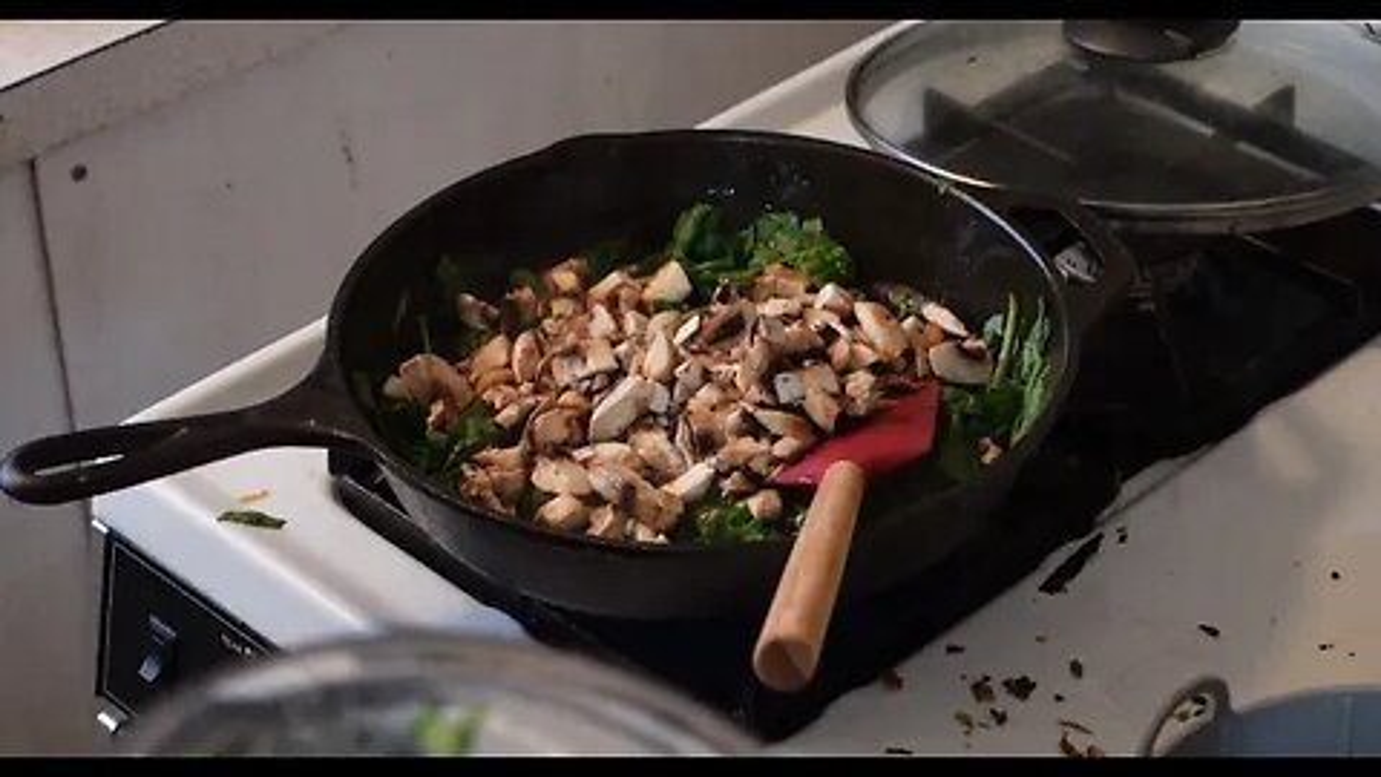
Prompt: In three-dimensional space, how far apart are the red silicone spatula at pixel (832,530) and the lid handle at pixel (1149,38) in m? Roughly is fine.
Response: 0.5 meters.

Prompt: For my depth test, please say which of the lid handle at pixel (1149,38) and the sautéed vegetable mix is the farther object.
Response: The lid handle.

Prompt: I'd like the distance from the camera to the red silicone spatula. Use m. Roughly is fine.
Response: 1.2 meters.

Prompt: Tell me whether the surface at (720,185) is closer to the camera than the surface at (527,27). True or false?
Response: True.

